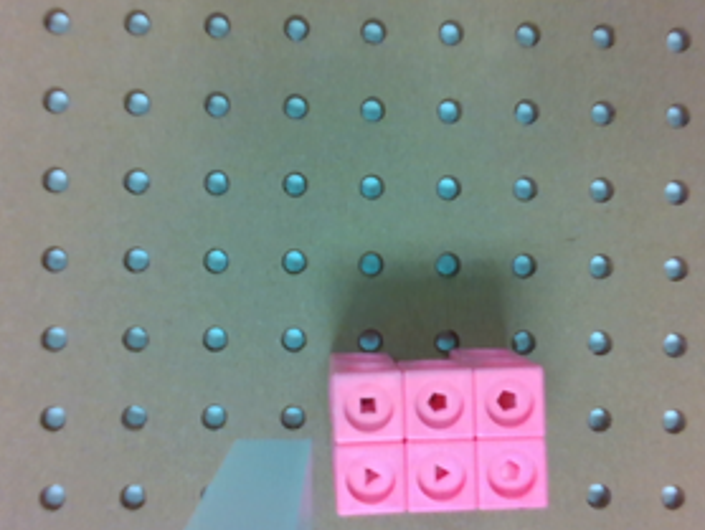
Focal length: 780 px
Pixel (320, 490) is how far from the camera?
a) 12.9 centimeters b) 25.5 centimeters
b
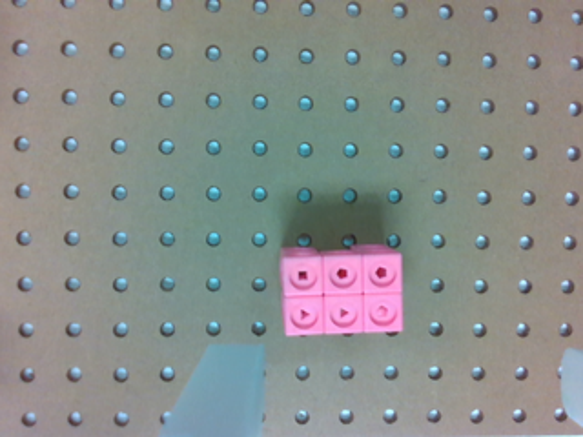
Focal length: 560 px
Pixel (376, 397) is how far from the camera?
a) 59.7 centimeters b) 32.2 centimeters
b
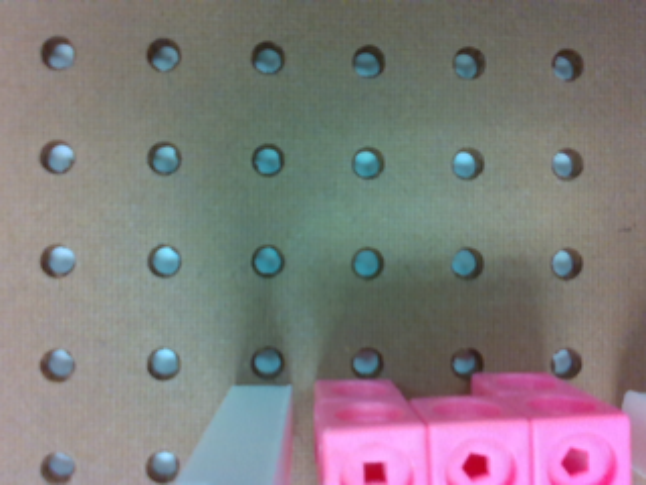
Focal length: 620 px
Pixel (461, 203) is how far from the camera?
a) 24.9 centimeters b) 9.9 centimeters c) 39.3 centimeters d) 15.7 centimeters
d
